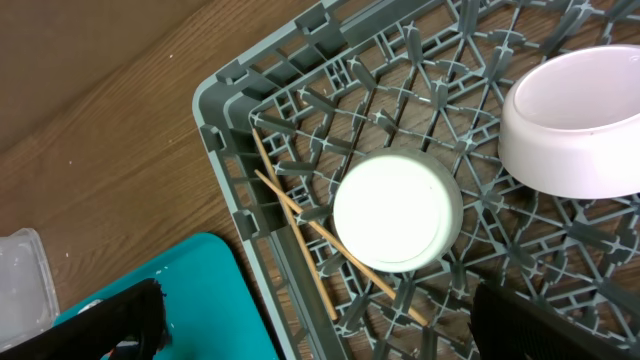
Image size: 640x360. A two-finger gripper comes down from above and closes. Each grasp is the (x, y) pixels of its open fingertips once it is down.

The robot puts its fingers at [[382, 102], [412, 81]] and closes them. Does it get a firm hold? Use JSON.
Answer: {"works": false, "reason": "misses"}

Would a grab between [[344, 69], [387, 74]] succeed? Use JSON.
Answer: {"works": true}

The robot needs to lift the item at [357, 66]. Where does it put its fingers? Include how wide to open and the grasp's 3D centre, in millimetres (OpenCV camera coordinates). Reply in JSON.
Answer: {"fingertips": [[350, 87], [376, 63]], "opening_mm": 34, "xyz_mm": [47, -105, 332]}

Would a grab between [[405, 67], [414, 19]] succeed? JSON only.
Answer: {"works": true}

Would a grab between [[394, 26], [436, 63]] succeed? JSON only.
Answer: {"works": true}

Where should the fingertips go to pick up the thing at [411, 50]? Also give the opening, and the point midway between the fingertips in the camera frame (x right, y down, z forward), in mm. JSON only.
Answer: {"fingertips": [[396, 53], [432, 40]], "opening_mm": 35, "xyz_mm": [95, -129, 317]}

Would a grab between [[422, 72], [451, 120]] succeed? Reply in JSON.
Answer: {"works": true}

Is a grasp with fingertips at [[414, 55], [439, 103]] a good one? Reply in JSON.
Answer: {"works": false, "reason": "blocked"}

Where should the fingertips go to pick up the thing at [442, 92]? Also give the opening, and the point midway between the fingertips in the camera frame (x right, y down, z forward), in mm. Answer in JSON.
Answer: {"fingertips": [[420, 99], [458, 95]], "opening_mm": 36, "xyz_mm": [123, -81, 324]}

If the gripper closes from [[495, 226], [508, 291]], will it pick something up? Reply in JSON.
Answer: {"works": false, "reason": "slips"}

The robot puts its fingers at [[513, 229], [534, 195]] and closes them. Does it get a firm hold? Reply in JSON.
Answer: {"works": false, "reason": "misses"}

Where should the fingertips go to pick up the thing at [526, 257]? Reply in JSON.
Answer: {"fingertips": [[510, 272], [529, 237]]}

